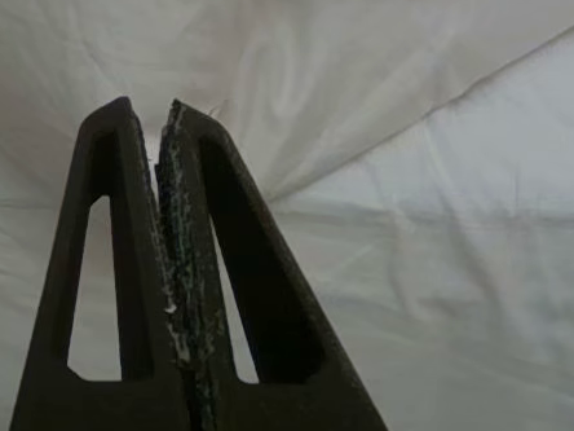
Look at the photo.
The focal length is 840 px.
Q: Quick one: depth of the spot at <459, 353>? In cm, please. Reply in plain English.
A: Close to 48.3 centimeters.
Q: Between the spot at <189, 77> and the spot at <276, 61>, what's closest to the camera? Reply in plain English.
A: Looks like the spot at <189, 77>.
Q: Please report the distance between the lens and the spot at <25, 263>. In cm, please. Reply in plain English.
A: 41.6 centimeters from the camera.
